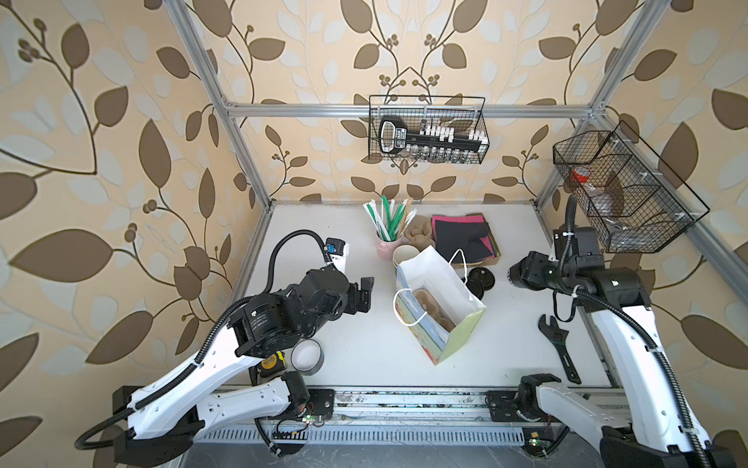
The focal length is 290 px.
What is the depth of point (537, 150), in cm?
106.1
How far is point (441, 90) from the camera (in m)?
0.890
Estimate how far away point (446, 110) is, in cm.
91.2
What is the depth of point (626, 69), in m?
0.814
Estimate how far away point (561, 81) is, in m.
0.874
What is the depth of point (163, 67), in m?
0.708
